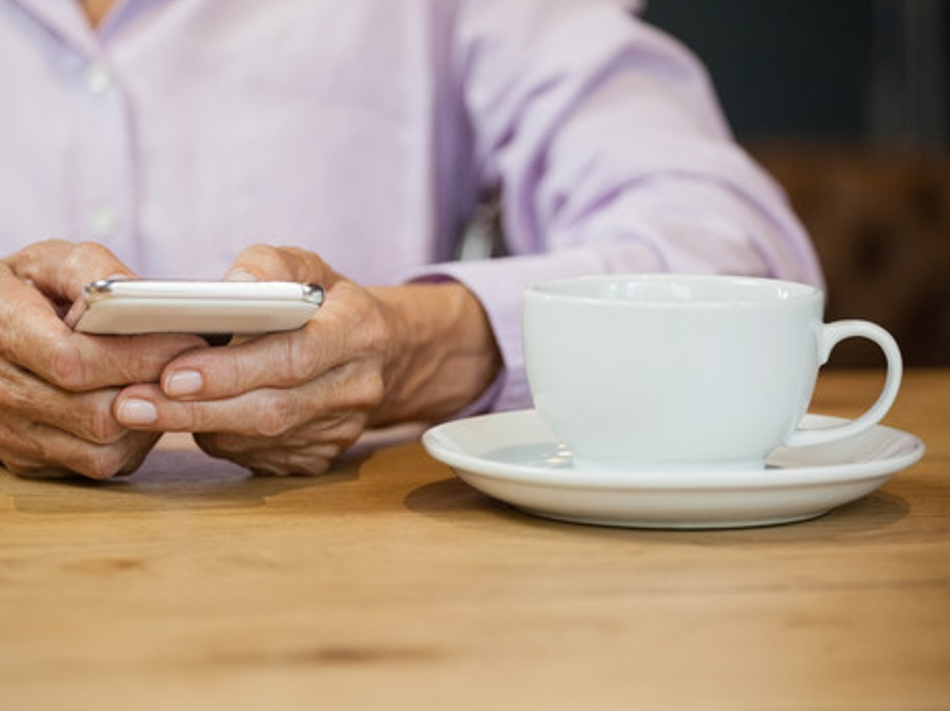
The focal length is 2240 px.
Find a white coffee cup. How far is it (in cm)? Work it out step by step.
Position in the image: (685, 369)
Opposite edges: (528, 365), (899, 374)
Size in the image = √((899 - 528)² + (374 - 365)²) = 371 px
Physical size ≈ 11.3 cm
Depth = focal length × physical size / size in the image = 2240 × 11.3 / 371 = 68.2 cm
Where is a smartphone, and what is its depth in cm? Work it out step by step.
Position in the image: (194, 306)
Opposite edges: (66, 316), (322, 301)
Size in the image = √((322 - 66)² + (316 - 301)²) = 256 px
Physical size ≈ 7.9 cm
Depth = focal length × physical size / size in the image = 2240 × 7.9 / 256 = 69.1 cm
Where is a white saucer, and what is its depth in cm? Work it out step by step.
Position in the image: (666, 497)
Opposite edges: (427, 448), (918, 460)
Size in the image = √((918 - 427)² + (460 - 448)²) = 491 px
Physical size ≈ 14.8 cm
Depth = focal length × physical size / size in the image = 2240 × 14.8 / 491 = 67.5 cm
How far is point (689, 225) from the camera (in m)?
0.999
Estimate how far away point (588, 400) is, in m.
0.689
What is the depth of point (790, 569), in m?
0.635
